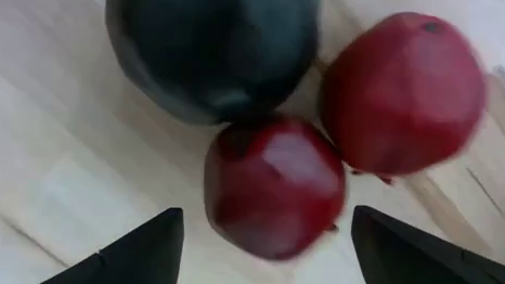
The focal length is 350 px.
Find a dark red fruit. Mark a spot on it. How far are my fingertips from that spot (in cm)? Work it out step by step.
Where the fingertips would meet: pixel (275, 225), depth ≈ 10.9 cm
Dark red fruit: pixel (273, 166), depth ≈ 9.6 cm
Ahead = object depth - fingertip depth = 9.6 - 10.9 = -1.3 cm
Right of the fingertips ≈ -0.2 cm
Down from the fingertips ≈ -1.8 cm
Distance = sqrt(ahead^2 + right^2 + down^2) = sqrt((-1.3)^2 + (-0.2)^2 + (-1.8)^2) = 2.2 cm
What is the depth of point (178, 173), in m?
0.136
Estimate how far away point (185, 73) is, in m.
0.085
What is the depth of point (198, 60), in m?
0.083
